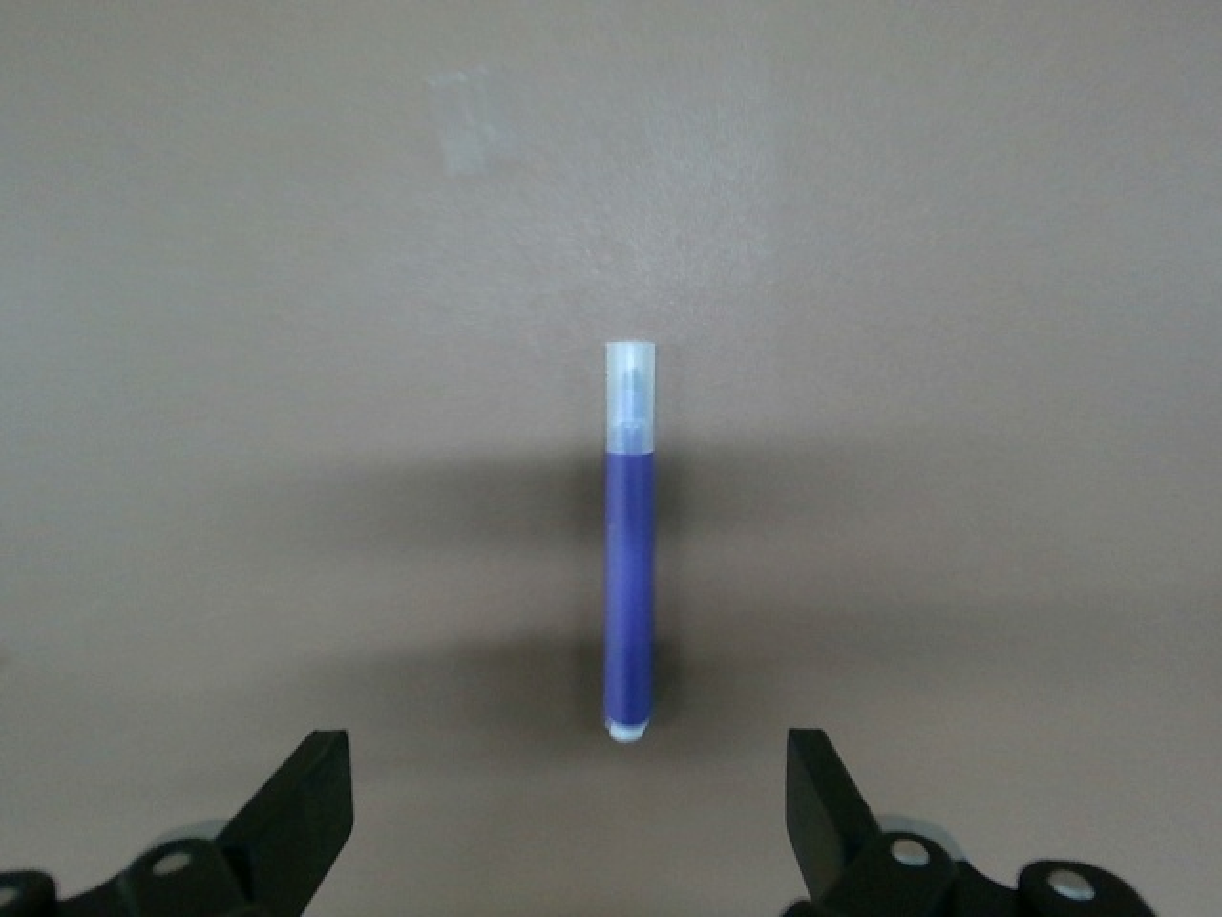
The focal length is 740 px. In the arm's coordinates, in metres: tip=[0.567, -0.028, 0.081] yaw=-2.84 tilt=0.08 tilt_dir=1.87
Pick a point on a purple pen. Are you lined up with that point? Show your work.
Purple pen: pixel (631, 568)
Going straight down, the gripper lands at: (586, 609)
Offset right in the picture ≈ 0.015 m
Offset up in the picture ≈ 0.015 m
Picture right, in the arm's axes = (cos(yaw), sin(yaw)) = (cos(-2.84), sin(-2.84)) = (-0.955, -0.297)
Picture up, in the arm's axes = (-sin(yaw), cos(yaw)) = (0.297, -0.955)
Move = offset right · picture right + offset up · picture up = 0.015 · (-0.955, -0.297) + 0.015 · (0.297, -0.955) = (-0.010, -0.019) m
Target = tip + move = (0.567, -0.028) + (-0.010, -0.019) = (0.557, -0.047) m
Distance to move = √((-0.010)² + (-0.019)²) = 0.021 m
Lined up (within 0.02 m)? 0.021 ≥ 0.02, so no
